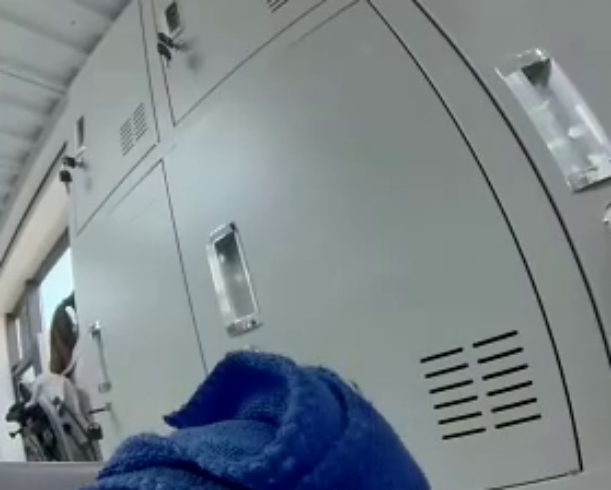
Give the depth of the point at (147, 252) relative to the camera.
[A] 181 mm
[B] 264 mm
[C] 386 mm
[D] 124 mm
[C]
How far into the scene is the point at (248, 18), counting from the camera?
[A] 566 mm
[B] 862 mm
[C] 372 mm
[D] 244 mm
[C]
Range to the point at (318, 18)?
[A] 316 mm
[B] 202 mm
[A]
